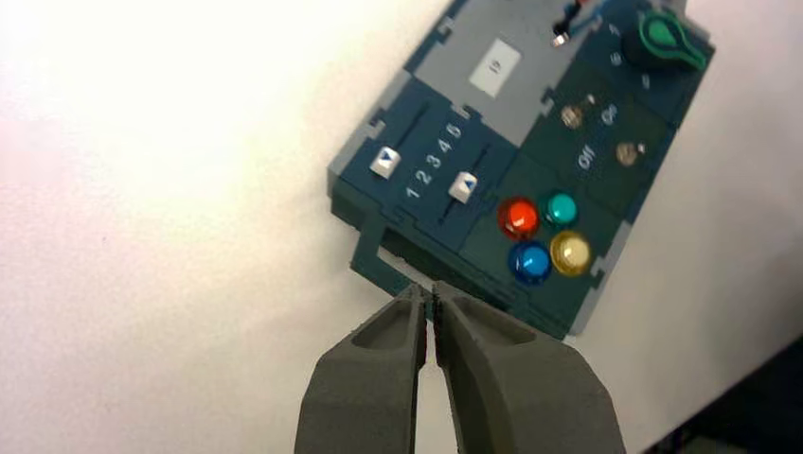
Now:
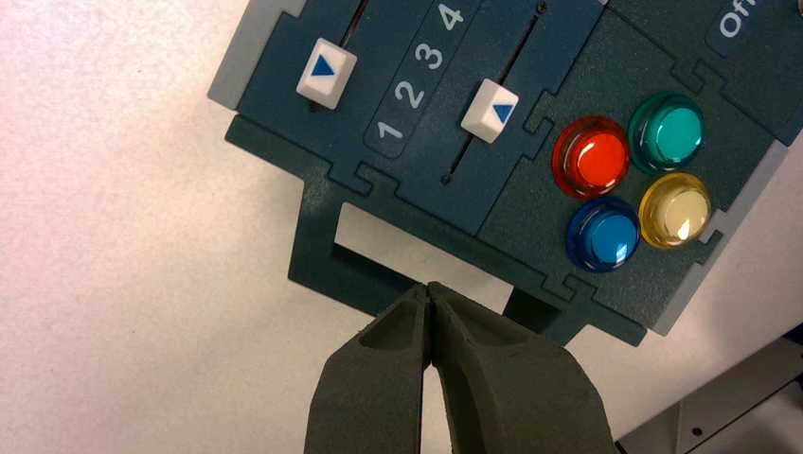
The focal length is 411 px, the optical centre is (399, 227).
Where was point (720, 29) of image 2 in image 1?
[579, 164]
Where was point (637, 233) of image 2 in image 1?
[550, 261]
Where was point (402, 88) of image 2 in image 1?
[420, 173]
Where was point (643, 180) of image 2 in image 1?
[549, 232]
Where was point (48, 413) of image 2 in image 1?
[136, 398]
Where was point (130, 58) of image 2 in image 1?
[263, 165]
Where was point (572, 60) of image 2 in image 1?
[504, 169]
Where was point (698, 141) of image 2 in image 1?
[576, 214]
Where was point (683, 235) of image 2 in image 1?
[577, 265]
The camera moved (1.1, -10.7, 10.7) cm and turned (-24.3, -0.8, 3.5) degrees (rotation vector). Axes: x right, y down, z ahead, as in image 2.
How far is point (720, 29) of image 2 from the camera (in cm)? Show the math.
In image 1: (579, 164)
Lens distortion: small
Corrected for the turn = (579, 164) rotated by (24.3, 0.8, -3.5) degrees = (609, -56)
Disparity in x = 609 − 720 = -111 px
Pixels from centre = 609 − 399 = 210 px
Depth = (focal length × move right − pixels from centre × move ahead) ÷ disparity = (411 × 1.1 − 210 × 10.7) ÷ (-111) = (452.1 − 2247) ÷ (-111) = -1794.9 ÷ (-111) = 16.2 cm
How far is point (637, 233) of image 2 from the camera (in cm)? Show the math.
In image 1: (550, 261)
Lens distortion: small
Corrected for the turn = (550, 261) rotated by (24.3, 0.8, -3.5) degrees = (563, 70)
Disparity in y = 70 − 233 = -163 px
Pixels from centre = 70 − 227 = -157 px
Depth = (focal length × move down − pixels from centre × move ahead) ÷ disparity = (411 × (-10.7) − (-157) × 10.7) ÷ (-163) = (-4397.7 − (-1679.9)) ÷ (-163) = -2717.8 ÷ (-163) = 16.7 cm
